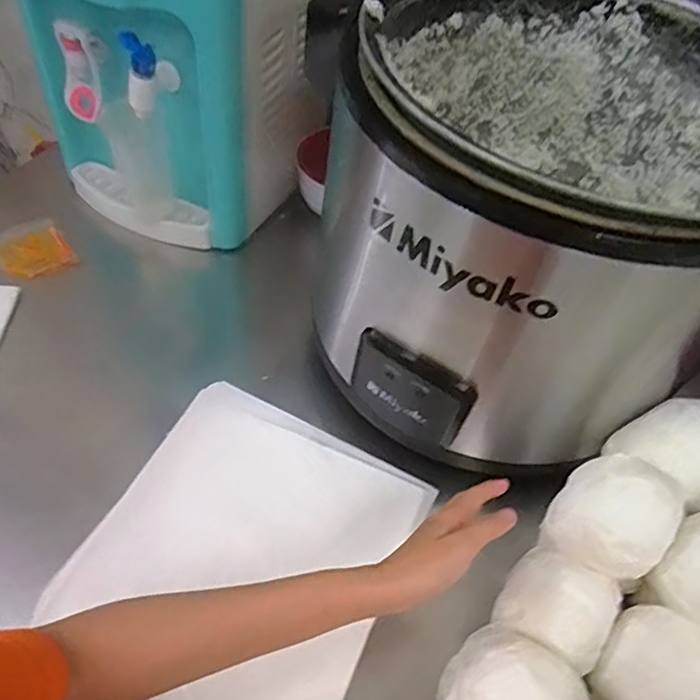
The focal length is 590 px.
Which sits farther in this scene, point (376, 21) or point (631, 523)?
point (376, 21)

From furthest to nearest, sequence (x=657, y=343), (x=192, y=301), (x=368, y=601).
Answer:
(x=192, y=301) → (x=657, y=343) → (x=368, y=601)

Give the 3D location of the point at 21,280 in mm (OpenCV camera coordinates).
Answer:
(-389, -77, 682)

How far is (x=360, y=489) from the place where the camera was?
1.832 ft

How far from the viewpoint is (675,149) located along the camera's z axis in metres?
0.619

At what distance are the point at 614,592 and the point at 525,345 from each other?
0.210 m

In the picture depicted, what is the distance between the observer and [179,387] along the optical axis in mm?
803

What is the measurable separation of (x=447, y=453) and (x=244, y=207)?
39.2 cm

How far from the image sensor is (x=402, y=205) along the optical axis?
1.692ft

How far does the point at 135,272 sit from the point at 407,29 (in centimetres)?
40.0

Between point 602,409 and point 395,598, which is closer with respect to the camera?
point 395,598

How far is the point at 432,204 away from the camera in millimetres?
512

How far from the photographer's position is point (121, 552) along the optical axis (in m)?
0.486

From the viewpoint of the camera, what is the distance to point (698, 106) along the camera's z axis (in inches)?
23.35

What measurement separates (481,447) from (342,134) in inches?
12.19

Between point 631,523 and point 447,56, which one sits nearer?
point 631,523

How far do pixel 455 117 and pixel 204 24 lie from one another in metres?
0.267

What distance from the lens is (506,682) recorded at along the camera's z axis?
379mm

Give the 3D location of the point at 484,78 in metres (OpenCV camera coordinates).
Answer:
(0.128, -0.261, 0.646)

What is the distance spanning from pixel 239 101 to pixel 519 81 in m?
0.287

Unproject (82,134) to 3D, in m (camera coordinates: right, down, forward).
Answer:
(-0.337, -0.261, 0.752)

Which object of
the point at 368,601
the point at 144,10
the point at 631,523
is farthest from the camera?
the point at 144,10

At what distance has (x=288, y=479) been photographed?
56.0cm
